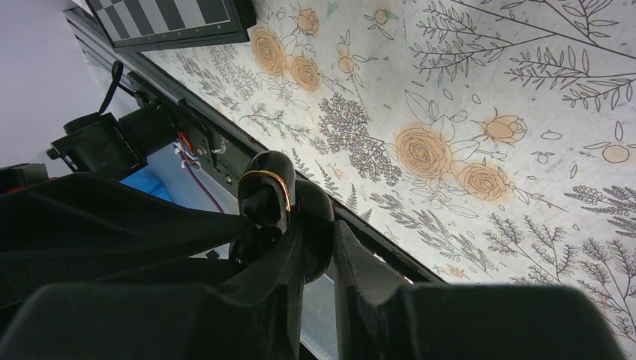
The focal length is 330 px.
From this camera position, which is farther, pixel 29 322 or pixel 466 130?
pixel 466 130

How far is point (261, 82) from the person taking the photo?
0.292 meters

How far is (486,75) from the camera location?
6.36 inches

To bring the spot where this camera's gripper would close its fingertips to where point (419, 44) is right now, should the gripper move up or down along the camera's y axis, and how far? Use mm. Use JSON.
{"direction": "up", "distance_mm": 94}

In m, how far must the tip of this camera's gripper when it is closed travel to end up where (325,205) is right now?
0.023

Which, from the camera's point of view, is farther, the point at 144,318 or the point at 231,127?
the point at 231,127

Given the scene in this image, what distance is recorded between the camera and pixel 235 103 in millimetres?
345

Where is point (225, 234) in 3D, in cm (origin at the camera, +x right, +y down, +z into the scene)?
(-3.6, 1.9, 12.1)

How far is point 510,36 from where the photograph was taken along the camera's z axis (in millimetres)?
145

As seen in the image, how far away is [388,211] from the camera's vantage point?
0.277 meters

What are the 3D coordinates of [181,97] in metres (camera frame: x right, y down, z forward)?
(-0.189, -0.116, 0.437)

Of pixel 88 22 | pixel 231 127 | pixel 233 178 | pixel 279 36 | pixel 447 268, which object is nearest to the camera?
pixel 279 36

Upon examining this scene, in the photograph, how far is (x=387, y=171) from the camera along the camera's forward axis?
24.9 centimetres

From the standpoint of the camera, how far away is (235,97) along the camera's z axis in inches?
13.26

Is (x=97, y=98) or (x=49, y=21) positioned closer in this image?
(x=49, y=21)

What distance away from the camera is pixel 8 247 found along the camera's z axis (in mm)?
107

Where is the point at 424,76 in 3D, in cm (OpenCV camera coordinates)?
(5.9, -6.1, 18.4)

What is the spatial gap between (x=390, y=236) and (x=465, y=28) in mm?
187

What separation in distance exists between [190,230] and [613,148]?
18.4cm

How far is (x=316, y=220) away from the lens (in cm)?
12.9

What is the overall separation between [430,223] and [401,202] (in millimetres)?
28

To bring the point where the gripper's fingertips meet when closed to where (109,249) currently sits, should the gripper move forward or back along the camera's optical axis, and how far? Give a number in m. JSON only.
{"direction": "back", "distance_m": 0.046}

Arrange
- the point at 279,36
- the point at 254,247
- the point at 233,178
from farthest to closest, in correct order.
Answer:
the point at 233,178 > the point at 279,36 > the point at 254,247

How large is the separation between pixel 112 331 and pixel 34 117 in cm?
80.4

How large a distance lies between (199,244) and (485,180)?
6.56 inches

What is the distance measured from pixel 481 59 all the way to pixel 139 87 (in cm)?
49.1

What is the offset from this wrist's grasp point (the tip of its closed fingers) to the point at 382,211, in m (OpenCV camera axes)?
(0.054, 0.006, 0.134)
